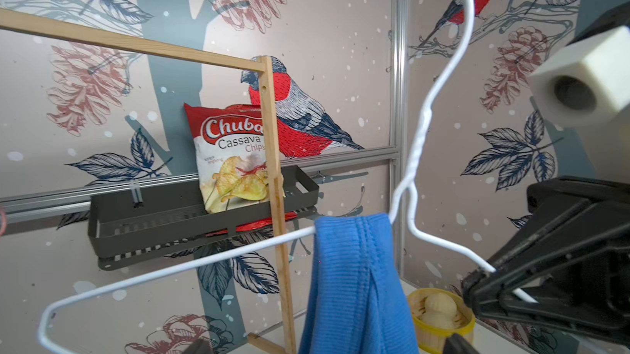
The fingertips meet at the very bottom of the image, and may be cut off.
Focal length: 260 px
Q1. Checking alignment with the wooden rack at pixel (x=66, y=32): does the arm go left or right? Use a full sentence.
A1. From the hand's current position, the wooden rack at pixel (x=66, y=32) is to the left.

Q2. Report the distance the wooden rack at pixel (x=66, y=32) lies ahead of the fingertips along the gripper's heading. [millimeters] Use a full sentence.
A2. Along the tool axis, the wooden rack at pixel (x=66, y=32) sits beyond the tool tip by 197 millimeters.

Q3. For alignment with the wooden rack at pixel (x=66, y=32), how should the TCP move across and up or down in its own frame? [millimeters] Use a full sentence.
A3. Aligning the claw with the wooden rack at pixel (x=66, y=32) in the tool frame takes 219 millimeters to the left and 109 millimeters up.

